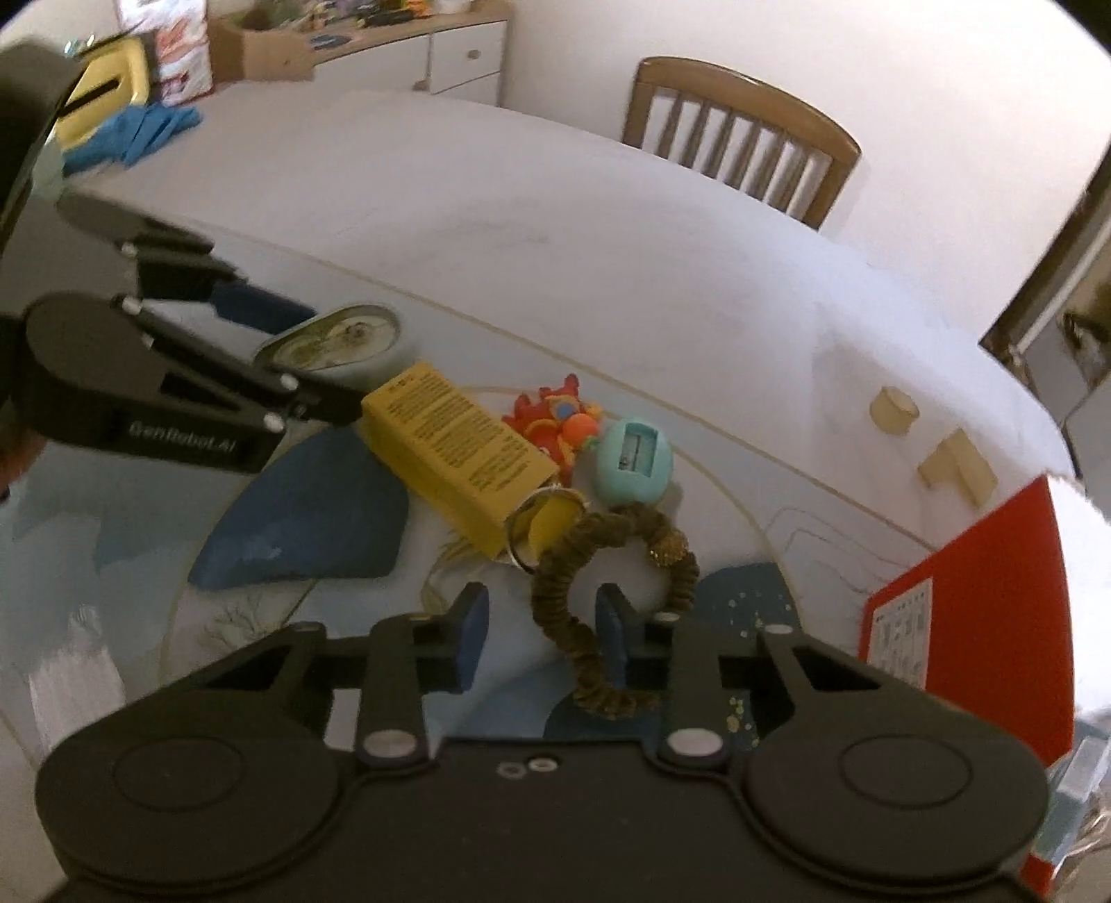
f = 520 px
### Please say whether the yellow box at 453,453 is narrow enough for gripper fingers that open to 2 cm.
[a] No [b] Yes
a

### The spot occupied by the brown scrunchie at 596,531 is where the yellow box at 453,453 needs to end up; what move in the camera's left/right, up/down and forward/back directions gets it there?
[a] 5 cm right, 3 cm down, 1 cm back [b] 5 cm left, 3 cm up, 1 cm back [c] 5 cm left, 3 cm down, 1 cm back [d] 5 cm right, 3 cm up, 1 cm back
a

